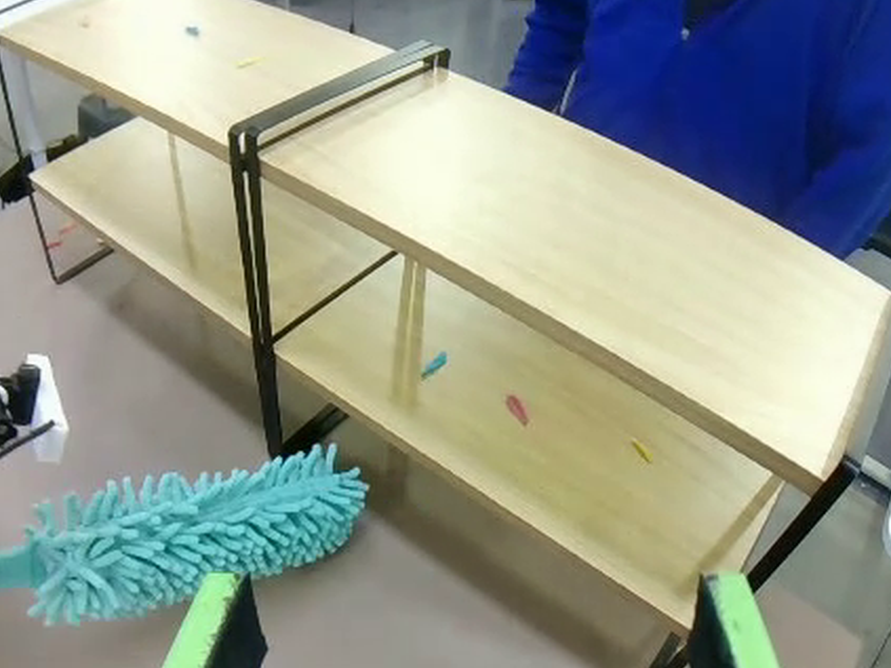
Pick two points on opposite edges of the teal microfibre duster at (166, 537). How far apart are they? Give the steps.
Actual size ≈ 9.1 cm
Opposite edges: (149, 477), (185, 599)
Apparent size = √((185 - 149)² + (599 - 477)²) = 127 px
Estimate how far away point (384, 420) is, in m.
0.569
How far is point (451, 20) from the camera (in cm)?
339.2
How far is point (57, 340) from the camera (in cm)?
80.2
